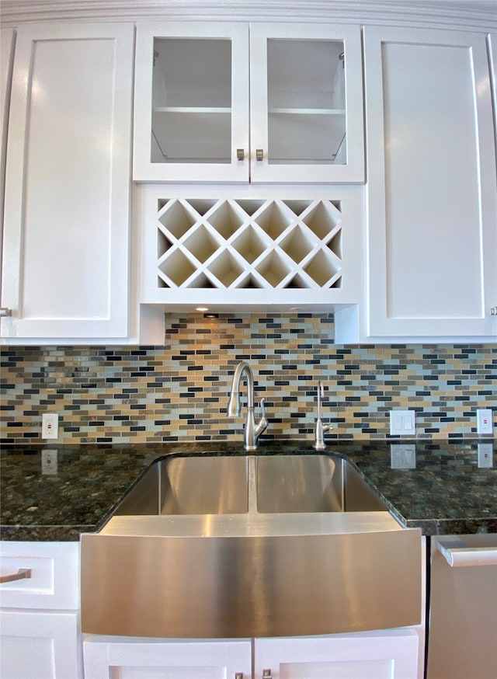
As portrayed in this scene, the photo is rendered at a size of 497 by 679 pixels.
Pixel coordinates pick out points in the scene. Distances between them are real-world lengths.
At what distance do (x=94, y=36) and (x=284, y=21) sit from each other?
628mm

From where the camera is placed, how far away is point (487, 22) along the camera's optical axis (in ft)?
3.54

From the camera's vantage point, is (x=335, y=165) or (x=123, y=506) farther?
(x=335, y=165)

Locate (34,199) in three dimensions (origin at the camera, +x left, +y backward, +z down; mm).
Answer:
(692, -1026, -453)

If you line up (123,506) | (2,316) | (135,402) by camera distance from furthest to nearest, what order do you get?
(135,402), (2,316), (123,506)

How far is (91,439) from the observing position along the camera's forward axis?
1314mm

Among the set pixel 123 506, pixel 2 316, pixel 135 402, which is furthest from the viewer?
pixel 135 402

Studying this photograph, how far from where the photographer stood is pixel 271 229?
4.00 ft

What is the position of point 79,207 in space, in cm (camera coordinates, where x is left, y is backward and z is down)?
(55, -103, -43)

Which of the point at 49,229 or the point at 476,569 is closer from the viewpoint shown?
the point at 476,569

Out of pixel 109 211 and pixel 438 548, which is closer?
pixel 438 548

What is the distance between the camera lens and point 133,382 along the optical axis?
133 centimetres

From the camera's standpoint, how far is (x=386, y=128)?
3.45 ft

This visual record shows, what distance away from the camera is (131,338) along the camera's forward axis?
41.2 inches

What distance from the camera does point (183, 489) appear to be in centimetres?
119

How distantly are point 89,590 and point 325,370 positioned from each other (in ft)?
3.38

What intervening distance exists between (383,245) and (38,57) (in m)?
1.29

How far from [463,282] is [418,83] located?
0.68m

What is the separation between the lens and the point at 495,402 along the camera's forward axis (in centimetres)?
136

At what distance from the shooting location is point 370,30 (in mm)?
1054

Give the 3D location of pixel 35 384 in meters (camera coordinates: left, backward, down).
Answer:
(0.88, -1.31, 0.18)

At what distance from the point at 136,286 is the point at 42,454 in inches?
29.6

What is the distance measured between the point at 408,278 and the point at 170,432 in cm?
108
